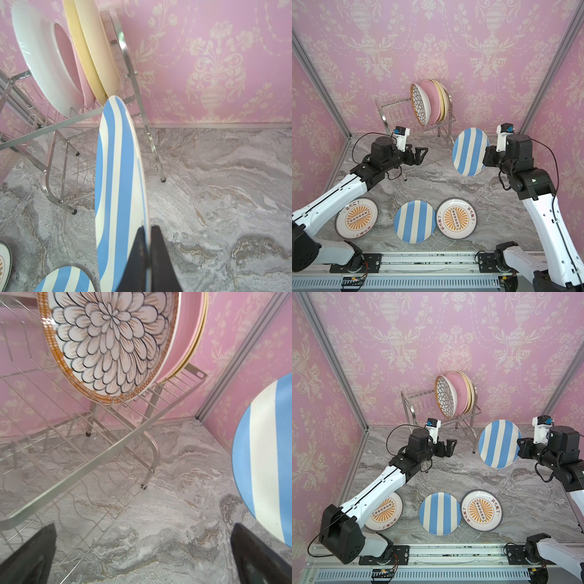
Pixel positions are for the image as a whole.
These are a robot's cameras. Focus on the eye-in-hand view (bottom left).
- The petal-patterned plate located at column 111, row 336: how far in front of the fingers, along the direction the hand points?
- Approx. 20.2 cm
- From the wrist camera's point of view, how high or low is the petal-patterned plate located at column 111, row 336 relative to the gripper's aim?
- 8.4 cm up
- Would you need to slide right to line up with the petal-patterned plate located at column 111, row 336? Write 1 for yes and 0 for no.
- 0
